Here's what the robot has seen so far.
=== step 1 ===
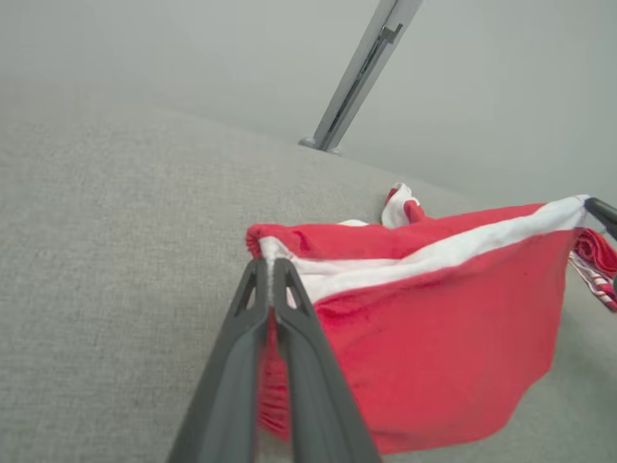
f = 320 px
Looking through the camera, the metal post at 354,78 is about 683 millimeters away.
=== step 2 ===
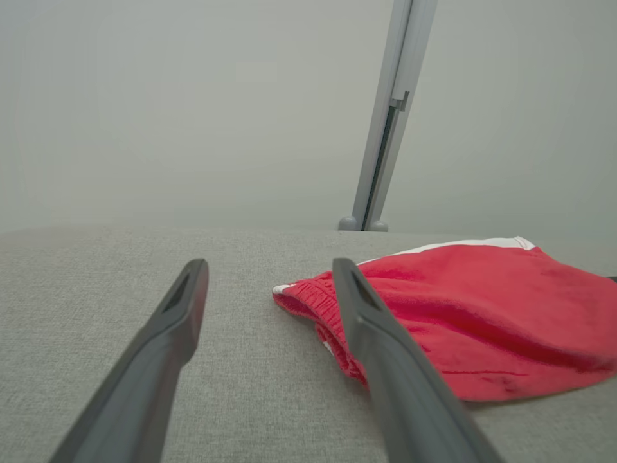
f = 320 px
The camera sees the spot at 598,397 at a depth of 208 millimeters.
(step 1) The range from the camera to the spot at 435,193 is 473 millimeters.
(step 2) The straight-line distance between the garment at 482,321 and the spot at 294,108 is 517 millimeters.
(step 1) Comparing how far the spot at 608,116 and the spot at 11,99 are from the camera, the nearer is the spot at 11,99.
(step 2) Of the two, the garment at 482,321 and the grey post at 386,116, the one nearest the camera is the garment.
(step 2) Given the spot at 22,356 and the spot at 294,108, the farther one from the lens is the spot at 294,108.
